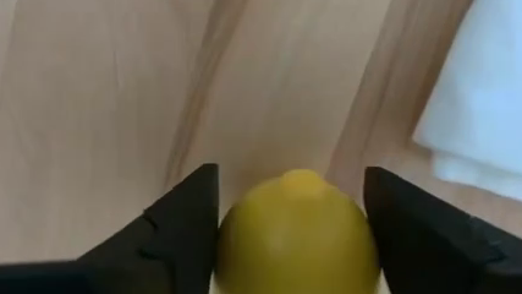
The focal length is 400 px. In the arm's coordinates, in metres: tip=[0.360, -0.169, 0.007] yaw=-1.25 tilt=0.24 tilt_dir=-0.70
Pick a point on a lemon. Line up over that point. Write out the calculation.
Lemon: at (298, 261)
Spot straight below the gripper: (301, 188)
Gap right in the picture ≈ -0.009 m
Gap up in the picture ≈ -0.003 m
Picture right, in the arm's axes = (cos(yaw), sin(yaw)) = (cos(-1.25), sin(-1.25)) = (0.315, -0.949)
Picture up, in the arm's axes = (-sin(yaw), cos(yaw)) = (0.949, 0.315)
Move = gap right · picture right + gap up · picture up = -0.009 · (0.315, -0.949) + (-0.003) · (0.949, 0.315) = (-0.006, 0.008) m
Goal = tip + move = (0.360, -0.169) + (-0.006, 0.008) = (0.354, -0.161) m
Distance to move = √((-0.006)² + 0.008²) = 0.010 m
Lined up before moving (within 0.02 m)? 0.010 < 0.02, so yes
